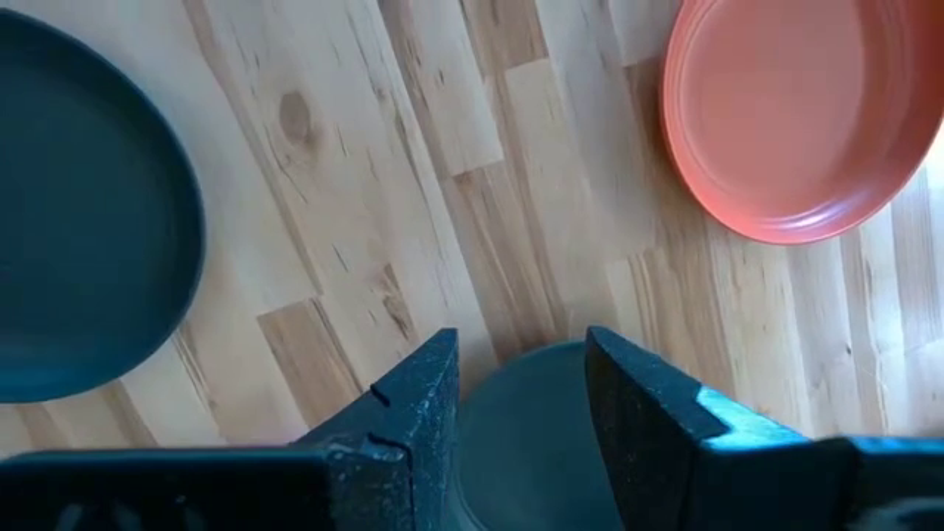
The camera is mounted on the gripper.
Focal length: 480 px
Operator: Robot, how far up or down in your own frame do you need to shift to line up with the orange plate at (804,78), in m?
Robot: up 0.062 m
Operator: How far must the end effector travel sideways and vertically to aim directly at the dark grey plate at (99,193), in m?
Robot: left 0.221 m / up 0.001 m
Operator: Left/right offset of the orange plate at (804,78) with respect to the end effector, in m?
Robot: right 0.205 m
Operator: What is the forward (approach-axis) distance from the jaw tips to the orange plate at (804,78), in m?
Robot: about 0.245 m
